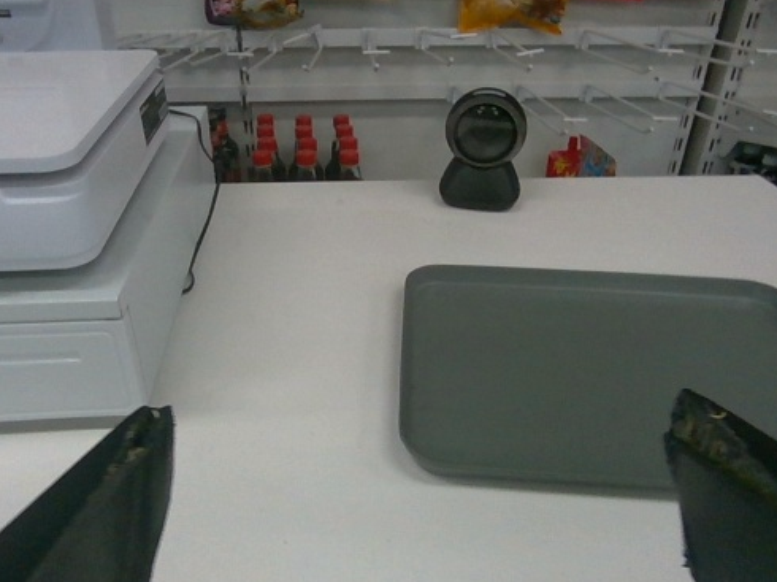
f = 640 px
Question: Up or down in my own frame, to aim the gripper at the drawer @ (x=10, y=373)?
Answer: down

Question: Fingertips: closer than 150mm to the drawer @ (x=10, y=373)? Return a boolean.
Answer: false

